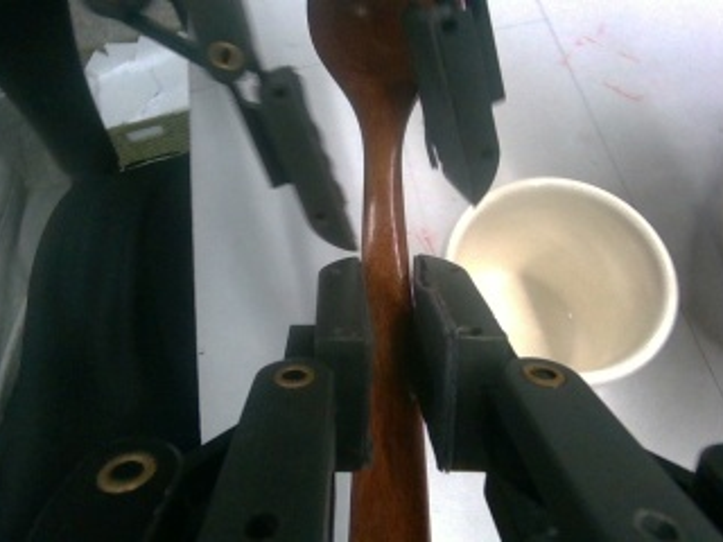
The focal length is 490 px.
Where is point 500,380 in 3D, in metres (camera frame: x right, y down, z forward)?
(0.020, 0.016, 0.071)

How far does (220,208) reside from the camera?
0.235m

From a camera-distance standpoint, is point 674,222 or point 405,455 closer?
point 405,455

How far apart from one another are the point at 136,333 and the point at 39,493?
95mm

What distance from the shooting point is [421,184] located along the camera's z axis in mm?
235

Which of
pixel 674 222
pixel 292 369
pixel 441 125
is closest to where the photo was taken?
pixel 292 369

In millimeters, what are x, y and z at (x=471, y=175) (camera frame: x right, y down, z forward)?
(25, -22, 112)

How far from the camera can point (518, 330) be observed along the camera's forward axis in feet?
0.655

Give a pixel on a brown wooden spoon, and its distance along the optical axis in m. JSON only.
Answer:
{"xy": [380, 170], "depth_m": 0.101}

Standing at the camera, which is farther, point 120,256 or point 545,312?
point 120,256

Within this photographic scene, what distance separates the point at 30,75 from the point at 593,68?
379mm

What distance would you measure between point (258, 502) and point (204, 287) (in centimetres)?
18.2

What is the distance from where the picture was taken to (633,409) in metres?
0.188

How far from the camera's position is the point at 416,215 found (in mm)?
228

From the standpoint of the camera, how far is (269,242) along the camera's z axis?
0.744ft

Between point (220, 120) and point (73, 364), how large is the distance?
164 mm

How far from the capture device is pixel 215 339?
211 millimetres

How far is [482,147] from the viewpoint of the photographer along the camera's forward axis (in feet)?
0.334
